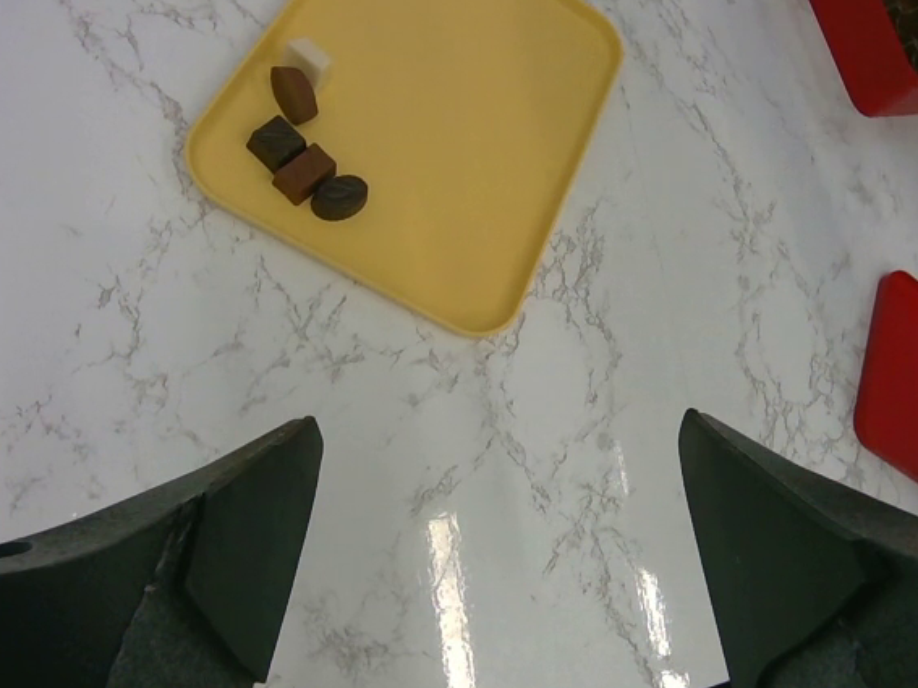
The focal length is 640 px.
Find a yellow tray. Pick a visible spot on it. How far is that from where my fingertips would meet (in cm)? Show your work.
Where the fingertips would meet: pixel (495, 431), depth ≈ 14.9 cm
Yellow tray: pixel (473, 70), depth ≈ 45.9 cm
Forward = object depth - fingertip depth = 45.9 - 14.9 = 31.0 cm
Right of the fingertips ≈ -1.9 cm
Down from the fingertips ≈ -22.4 cm
Straight-line distance = √(forward² + right² + down²) = √(31.0² + (-1.9)² + (-22.4)²) = 38.3 cm
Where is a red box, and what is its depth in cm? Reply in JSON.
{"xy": [884, 83], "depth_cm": 60.8}
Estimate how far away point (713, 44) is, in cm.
57.6
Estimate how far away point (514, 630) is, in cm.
37.2
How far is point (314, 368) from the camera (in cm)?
36.5
